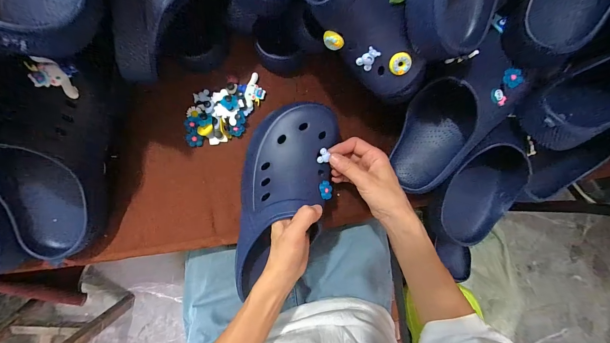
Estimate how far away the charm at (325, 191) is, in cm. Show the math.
Endpoints: (323, 180), (328, 199)
Real size ~ 2.6 cm
Size in the image = sqrt((328 - 323)**2 + (199 - 180)**2) = 20 px
Focal length ~ 260 px
Distance from the camera = focal length * real size / size in the image = 260 * 2.6 / 20 = 33.8 cm
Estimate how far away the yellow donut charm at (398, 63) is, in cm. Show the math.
Endpoints: (400, 52), (400, 75)
Real size ~ 2.7 cm
Size in the image = 75 - 52 = 23 px
Distance from the camera = focal length * real size / size in the image = 260 * 2.7 / 23 = 30.5 cm
